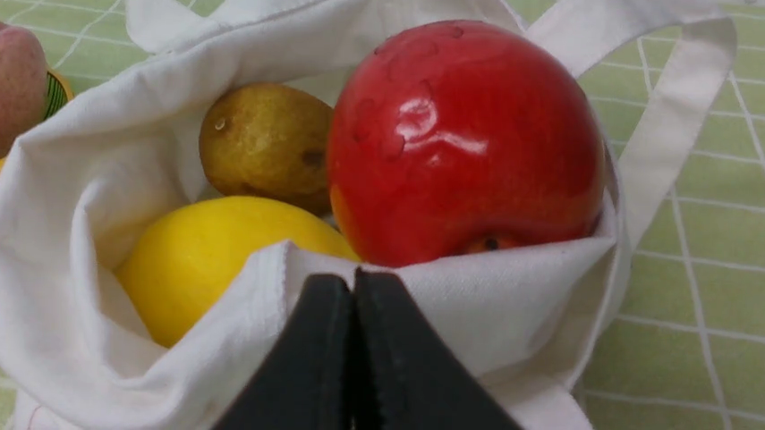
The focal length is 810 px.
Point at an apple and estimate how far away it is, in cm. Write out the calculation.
Pixel: (465, 138)
Endpoints: (326, 158), (594, 116)
Size in pixels = sqrt((594 - 326)^2 + (158 - 116)^2) = 271 px
Physical size ≈ 7.9 cm
Depth = focal length * physical size / size in pixels = 810 * 7.9 / 271 = 23.6 cm
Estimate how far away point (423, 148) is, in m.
0.220
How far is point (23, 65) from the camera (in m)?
0.371
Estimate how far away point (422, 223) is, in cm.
22.2
